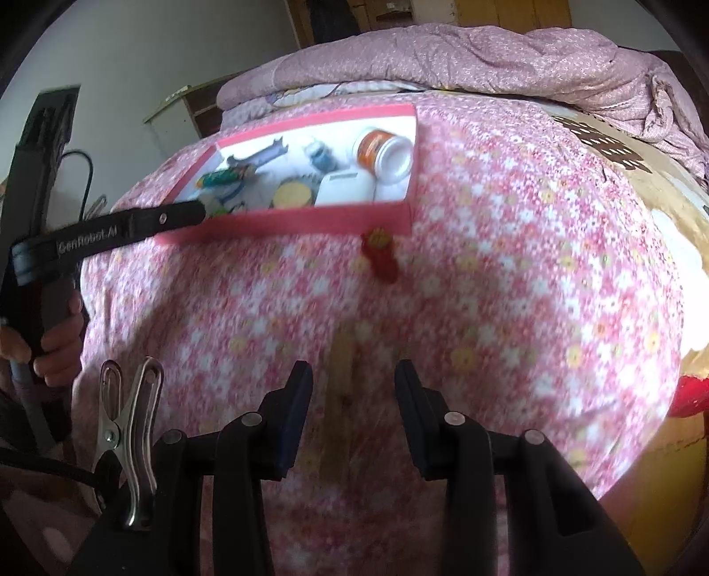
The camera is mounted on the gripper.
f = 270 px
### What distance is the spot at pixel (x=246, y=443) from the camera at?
I'd estimate 65 millimetres.

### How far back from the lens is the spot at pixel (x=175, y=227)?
Estimated at 141 millimetres.

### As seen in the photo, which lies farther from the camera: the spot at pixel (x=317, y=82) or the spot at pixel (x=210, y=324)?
The spot at pixel (x=317, y=82) is deeper.

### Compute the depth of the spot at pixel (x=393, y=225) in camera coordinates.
Approximately 172 millimetres.

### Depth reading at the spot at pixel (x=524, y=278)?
It's roughly 142 millimetres from the lens.

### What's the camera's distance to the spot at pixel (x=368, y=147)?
That's 186 millimetres.

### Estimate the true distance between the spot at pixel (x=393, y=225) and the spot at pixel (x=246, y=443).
Roughly 150 millimetres in a straight line.

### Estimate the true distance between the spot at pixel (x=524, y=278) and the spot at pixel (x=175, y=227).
Looks like 218 millimetres.

